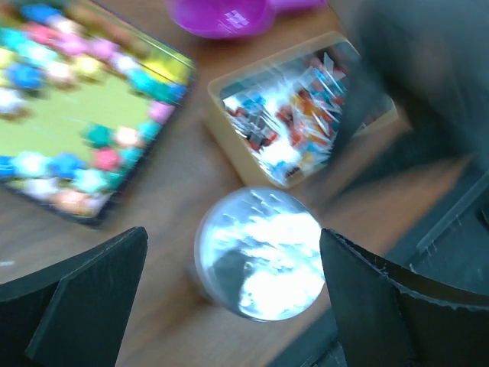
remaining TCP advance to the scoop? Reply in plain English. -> The approach depth from the fingertips to the scoop is about 11.2 in.
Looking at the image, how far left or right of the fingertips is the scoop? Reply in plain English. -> The lateral shift required before the jaws line up with the scoop is 1.1 in to the left.
